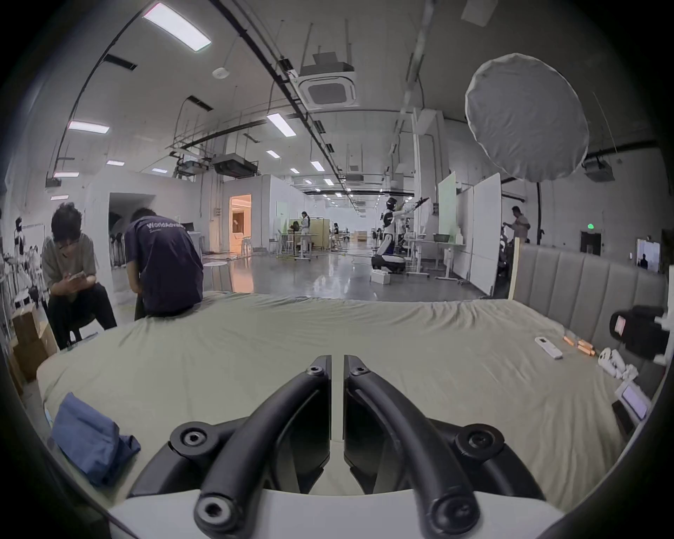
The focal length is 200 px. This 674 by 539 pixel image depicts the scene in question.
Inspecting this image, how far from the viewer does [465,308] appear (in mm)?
864

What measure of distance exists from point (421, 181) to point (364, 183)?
96.74 inches

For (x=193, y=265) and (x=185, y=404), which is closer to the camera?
(x=185, y=404)

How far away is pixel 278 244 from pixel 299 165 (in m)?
3.408

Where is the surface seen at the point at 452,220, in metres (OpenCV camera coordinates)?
(2.310, -1.000, 3.508)

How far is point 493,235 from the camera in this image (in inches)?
88.67

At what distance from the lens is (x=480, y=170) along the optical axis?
5208mm

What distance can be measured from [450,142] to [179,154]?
9258 millimetres

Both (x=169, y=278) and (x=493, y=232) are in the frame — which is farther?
(x=493, y=232)

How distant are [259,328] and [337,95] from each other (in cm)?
372.9

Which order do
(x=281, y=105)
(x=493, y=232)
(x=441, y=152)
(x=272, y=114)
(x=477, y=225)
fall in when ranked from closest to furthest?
(x=493, y=232) < (x=477, y=225) < (x=272, y=114) < (x=281, y=105) < (x=441, y=152)

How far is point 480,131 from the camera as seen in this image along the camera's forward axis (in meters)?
0.838

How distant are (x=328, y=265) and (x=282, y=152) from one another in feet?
16.886

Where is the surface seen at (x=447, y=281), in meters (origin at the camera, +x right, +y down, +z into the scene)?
(2.105, 0.214, 3.446)

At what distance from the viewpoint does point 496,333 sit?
1.944 ft

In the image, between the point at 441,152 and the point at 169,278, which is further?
the point at 441,152

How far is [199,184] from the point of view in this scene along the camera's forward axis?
19.694 feet

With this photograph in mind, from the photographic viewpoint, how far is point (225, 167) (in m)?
5.544

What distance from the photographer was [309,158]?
6910 mm

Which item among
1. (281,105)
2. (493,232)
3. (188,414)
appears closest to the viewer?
(188,414)

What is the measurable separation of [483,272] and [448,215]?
5.376 feet

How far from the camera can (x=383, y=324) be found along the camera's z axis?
2.435 ft

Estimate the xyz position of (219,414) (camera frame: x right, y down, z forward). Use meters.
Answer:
(-0.236, 0.290, 0.285)
